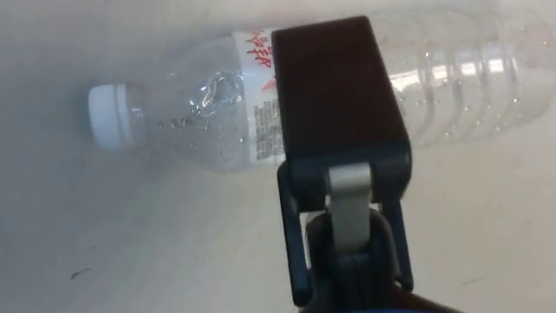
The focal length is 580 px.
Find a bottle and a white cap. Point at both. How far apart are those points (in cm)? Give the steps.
Bottle: at (471, 71), depth ~ 27.6 cm
White cap: at (108, 108), depth ~ 28.0 cm
Difference in the image plane ~ 17.2 cm
Depth difference = 28.0 - 27.6 = 0.4 cm
Distance = sqrt(difference in the image plane**2 + depth difference**2) = sqrt(17.2**2 + 0.4**2) = 17.2 cm
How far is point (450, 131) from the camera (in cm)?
29.3
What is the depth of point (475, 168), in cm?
39.1
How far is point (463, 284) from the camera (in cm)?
47.0
